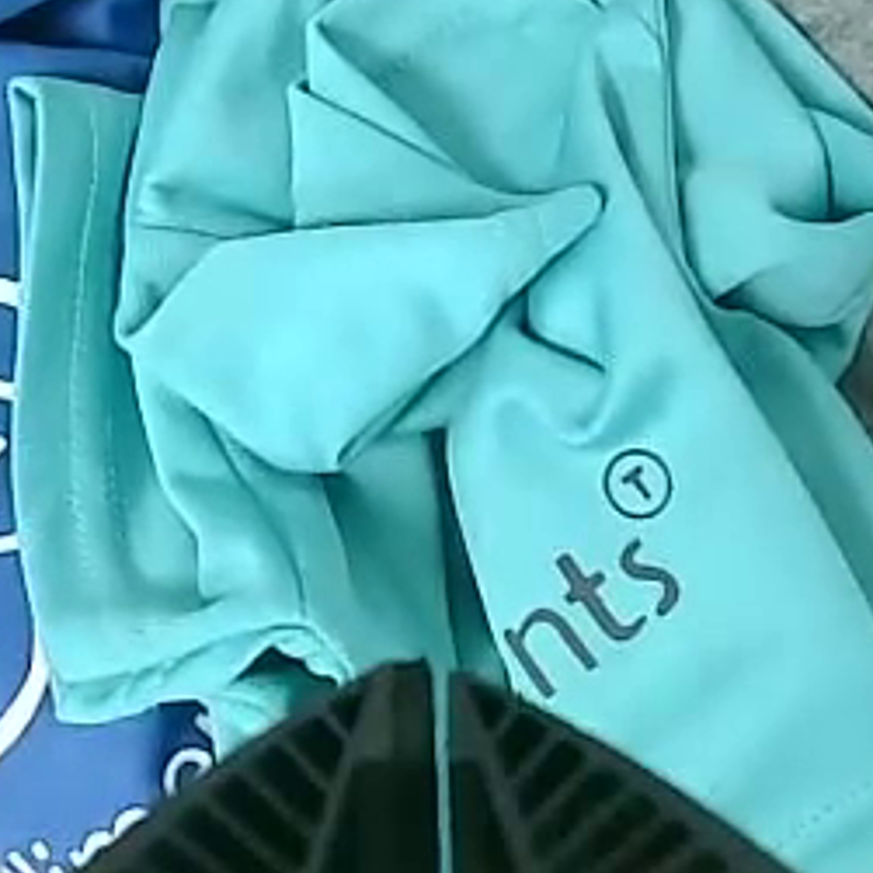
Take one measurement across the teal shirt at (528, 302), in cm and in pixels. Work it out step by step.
Actual size ≈ 14.3 cm
Edge pixels: (26, 302), (871, 302)
Size in the image = 871 - 26 = 845 px
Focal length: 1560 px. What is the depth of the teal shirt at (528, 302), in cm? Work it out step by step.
Distance from the camera = focal length × actual size / size in the image = 1560 × 14.3 / 845 = 26.4 cm
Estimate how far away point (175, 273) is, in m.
0.25
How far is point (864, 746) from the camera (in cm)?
25.2
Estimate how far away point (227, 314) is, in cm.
24.8
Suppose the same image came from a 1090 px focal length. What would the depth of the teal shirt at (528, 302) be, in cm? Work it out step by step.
Distance from the camera = focal length × actual size / size in the image = 1090 × 14.3 / 845 = 18.4 cm
